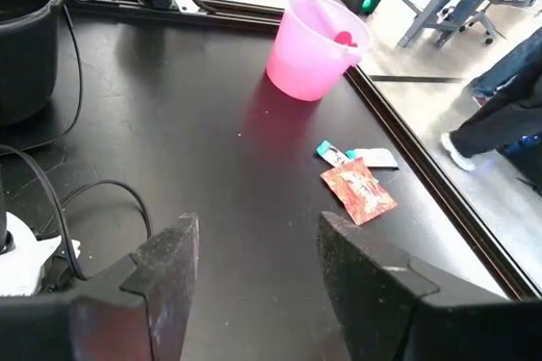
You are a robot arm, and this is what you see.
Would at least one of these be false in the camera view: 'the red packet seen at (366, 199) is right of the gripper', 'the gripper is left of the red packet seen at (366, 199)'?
no
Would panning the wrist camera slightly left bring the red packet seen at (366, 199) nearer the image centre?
no
